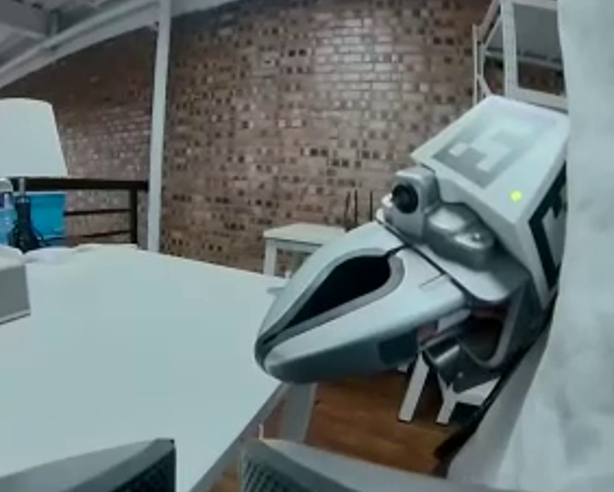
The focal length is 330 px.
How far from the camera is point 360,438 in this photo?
1.269 meters

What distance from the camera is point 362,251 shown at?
198mm

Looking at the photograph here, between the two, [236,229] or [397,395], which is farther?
[236,229]

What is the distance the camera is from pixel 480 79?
5.936 feet

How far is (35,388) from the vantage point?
0.187 metres

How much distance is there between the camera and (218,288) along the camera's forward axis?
0.539 m

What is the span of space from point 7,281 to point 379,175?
6.722ft

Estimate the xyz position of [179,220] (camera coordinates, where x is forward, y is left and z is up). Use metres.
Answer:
(2.511, 1.011, 0.218)

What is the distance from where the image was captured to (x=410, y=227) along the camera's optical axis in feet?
0.626

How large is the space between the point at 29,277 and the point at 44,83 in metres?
3.861

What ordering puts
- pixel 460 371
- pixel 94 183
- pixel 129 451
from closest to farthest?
pixel 129 451, pixel 460 371, pixel 94 183

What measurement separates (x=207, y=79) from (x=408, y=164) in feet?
5.088

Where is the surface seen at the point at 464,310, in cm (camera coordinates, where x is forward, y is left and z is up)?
(15.3, -7.4, -2.8)

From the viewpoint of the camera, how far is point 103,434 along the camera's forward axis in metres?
0.167

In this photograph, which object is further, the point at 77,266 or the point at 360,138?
the point at 360,138

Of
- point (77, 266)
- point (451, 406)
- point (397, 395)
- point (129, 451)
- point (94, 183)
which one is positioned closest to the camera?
point (129, 451)

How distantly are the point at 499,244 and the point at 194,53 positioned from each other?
277.9 centimetres

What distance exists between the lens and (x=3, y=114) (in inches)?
18.56

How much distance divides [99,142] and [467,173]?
10.927 ft

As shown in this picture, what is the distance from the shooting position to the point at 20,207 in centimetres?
56.6

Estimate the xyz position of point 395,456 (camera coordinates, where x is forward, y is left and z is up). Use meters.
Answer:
(1.190, -0.391, -0.810)

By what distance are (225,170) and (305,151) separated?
0.611m

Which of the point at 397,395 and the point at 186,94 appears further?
the point at 186,94
